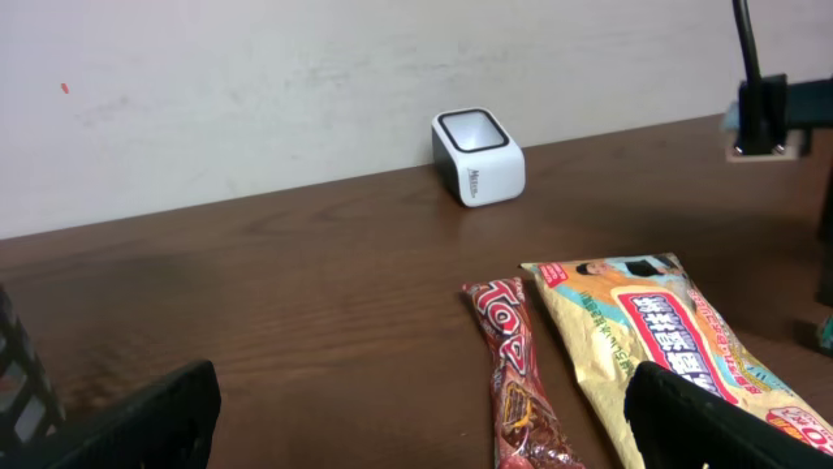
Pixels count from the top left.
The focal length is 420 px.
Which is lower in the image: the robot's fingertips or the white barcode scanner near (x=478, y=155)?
the robot's fingertips
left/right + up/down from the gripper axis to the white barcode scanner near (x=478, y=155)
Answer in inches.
right by 2.7 / down by 2.5
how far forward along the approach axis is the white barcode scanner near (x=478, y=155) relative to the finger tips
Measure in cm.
42.1
